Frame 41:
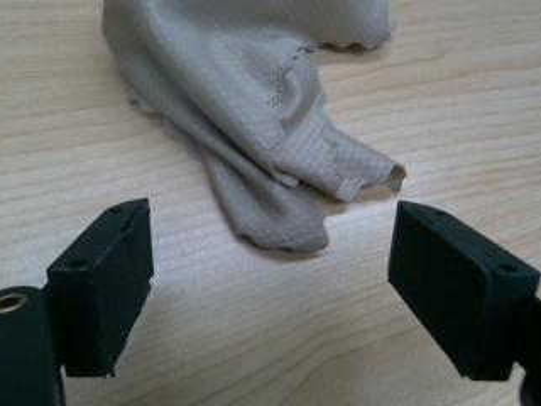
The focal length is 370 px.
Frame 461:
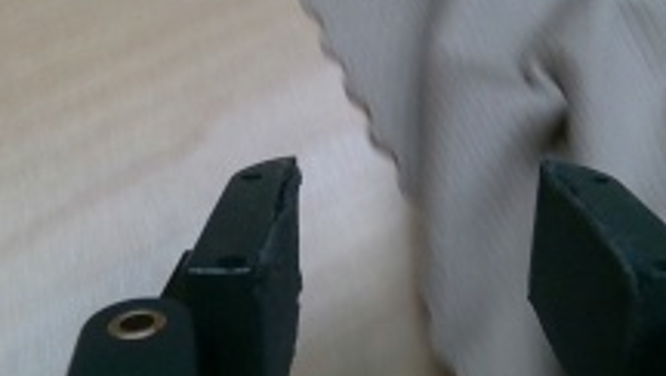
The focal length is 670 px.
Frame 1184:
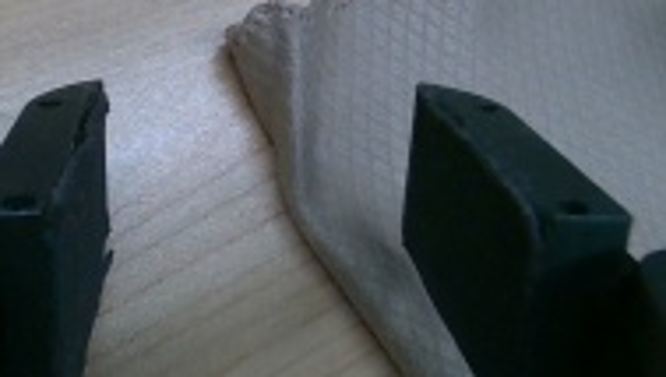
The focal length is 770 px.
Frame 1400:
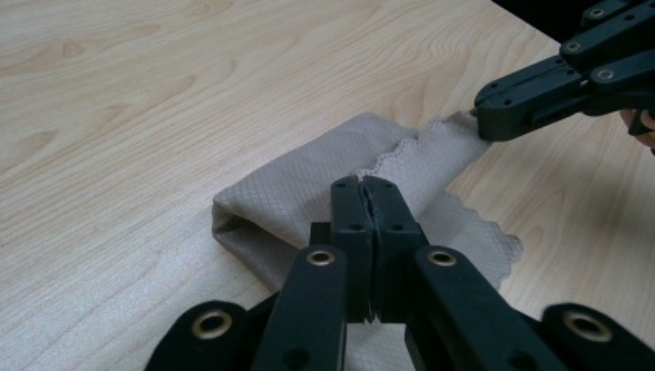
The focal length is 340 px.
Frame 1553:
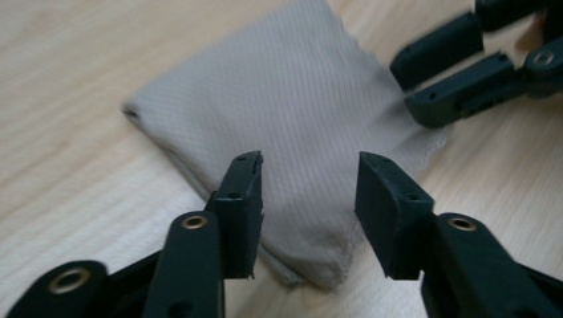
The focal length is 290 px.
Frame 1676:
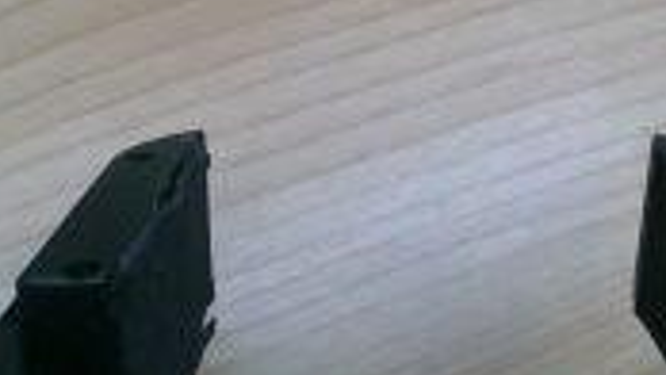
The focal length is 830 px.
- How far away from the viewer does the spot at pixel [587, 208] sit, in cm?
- approx. 13.6 cm
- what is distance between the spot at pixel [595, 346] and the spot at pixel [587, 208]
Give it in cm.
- approx. 2.4 cm
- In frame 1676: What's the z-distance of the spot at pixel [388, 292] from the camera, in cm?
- approx. 12.5 cm
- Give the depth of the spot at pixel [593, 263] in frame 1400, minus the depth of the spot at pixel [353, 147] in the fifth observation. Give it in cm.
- 7.6 cm
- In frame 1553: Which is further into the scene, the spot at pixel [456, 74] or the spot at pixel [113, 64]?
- the spot at pixel [113, 64]
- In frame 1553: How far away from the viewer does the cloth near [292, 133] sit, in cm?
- approx. 14.2 cm
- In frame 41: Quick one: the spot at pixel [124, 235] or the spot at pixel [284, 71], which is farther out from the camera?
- the spot at pixel [284, 71]
